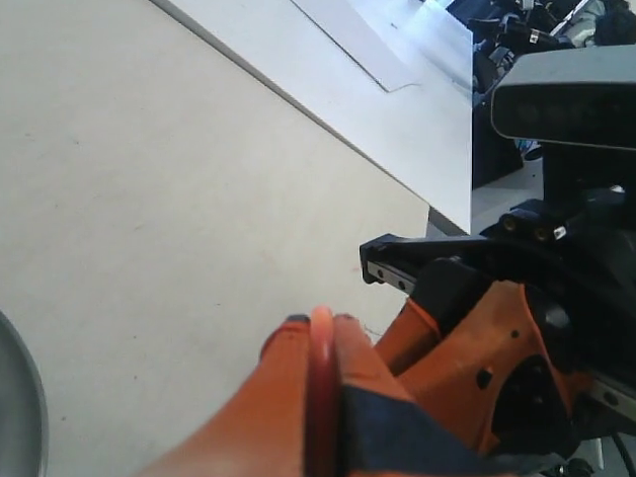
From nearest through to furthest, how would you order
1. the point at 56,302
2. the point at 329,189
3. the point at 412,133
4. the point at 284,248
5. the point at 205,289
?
1. the point at 56,302
2. the point at 205,289
3. the point at 284,248
4. the point at 329,189
5. the point at 412,133

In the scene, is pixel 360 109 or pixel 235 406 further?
pixel 360 109

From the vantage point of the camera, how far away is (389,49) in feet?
3.659

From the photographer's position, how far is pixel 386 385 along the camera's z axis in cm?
8.6

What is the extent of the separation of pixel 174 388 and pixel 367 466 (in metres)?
0.289

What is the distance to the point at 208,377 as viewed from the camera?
34.4cm

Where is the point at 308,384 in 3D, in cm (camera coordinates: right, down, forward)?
(-0.2, 2.5, 8.8)

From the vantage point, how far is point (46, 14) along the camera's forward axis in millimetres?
507

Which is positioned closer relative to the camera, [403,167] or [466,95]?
[403,167]

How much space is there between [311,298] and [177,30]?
412mm

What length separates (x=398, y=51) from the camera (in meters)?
1.162

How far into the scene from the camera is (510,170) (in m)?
1.438

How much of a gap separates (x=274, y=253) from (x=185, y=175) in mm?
111

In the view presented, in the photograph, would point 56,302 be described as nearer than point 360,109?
Yes

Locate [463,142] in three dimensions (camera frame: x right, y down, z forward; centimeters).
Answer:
(29.4, -19.5, 100.3)

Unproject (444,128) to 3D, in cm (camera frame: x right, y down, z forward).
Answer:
(25.2, -22.1, 99.0)

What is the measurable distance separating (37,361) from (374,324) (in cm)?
27.8

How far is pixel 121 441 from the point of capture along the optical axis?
28.9cm

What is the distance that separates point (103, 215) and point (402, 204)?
0.401 meters

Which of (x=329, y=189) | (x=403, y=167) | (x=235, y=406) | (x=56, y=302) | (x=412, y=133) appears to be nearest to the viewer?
(x=235, y=406)

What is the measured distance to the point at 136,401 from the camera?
30.8 centimetres

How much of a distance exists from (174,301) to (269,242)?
12.4 cm

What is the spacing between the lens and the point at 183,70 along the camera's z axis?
23.01 inches
